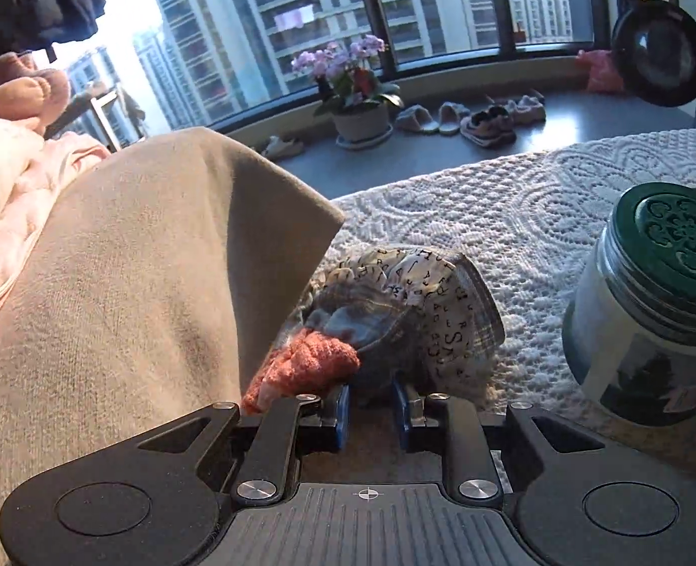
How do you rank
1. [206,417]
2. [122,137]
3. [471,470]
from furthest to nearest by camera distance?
[122,137]
[206,417]
[471,470]

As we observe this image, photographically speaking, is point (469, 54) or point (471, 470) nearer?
point (471, 470)

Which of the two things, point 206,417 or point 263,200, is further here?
point 263,200

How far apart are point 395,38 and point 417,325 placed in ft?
6.483

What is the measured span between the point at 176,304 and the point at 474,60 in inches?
80.33

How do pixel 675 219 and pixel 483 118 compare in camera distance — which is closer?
pixel 675 219

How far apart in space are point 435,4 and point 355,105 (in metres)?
0.765

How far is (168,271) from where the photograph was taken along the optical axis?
0.128 m

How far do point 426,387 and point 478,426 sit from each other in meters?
0.063

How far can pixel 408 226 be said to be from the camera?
0.259 m

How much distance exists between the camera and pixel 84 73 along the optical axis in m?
1.494

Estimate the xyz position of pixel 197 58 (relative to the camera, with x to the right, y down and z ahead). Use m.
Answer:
(-0.813, -1.186, 1.625)

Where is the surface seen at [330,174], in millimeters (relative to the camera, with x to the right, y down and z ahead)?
(-77, -449, 1522)

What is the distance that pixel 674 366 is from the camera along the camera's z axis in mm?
87

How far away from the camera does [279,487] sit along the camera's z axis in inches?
2.37

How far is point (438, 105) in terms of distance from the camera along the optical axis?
64.46 inches

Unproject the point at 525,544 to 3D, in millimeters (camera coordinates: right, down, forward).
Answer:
(26, 39, 41)

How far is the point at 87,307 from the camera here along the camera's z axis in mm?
85

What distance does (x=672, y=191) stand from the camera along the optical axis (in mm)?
101

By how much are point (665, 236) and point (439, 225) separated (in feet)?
0.549

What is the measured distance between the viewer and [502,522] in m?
0.047

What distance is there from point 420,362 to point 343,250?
134 millimetres

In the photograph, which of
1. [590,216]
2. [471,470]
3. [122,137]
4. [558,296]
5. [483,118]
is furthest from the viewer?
[122,137]
